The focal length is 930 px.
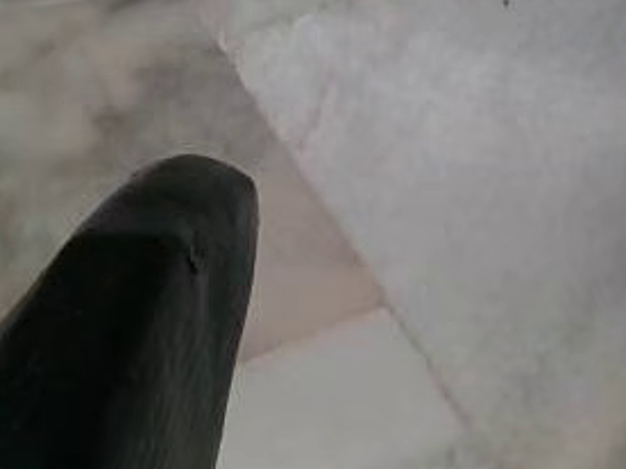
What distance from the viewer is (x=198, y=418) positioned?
80mm

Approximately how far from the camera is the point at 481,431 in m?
0.664

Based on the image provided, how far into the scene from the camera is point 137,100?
73.5 cm

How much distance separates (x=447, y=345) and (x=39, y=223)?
33.9 centimetres

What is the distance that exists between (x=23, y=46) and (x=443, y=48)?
340 mm

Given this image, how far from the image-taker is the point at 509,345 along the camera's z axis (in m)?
0.654

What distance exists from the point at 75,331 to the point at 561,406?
61.7 cm

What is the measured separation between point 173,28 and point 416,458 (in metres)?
0.369

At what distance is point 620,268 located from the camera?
0.626 m

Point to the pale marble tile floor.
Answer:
(468, 50)

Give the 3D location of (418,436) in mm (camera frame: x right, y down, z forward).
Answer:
(77, 145, 680)

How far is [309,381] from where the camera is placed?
70.4 centimetres

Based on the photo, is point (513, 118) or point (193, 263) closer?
point (193, 263)

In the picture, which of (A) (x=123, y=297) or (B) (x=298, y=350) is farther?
(B) (x=298, y=350)

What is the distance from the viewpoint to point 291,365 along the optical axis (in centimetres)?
70.8

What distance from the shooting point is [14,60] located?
0.770m

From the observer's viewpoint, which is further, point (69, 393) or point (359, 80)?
point (359, 80)

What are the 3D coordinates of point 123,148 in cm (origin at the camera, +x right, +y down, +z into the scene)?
(-14.4, -6.7, 74.2)
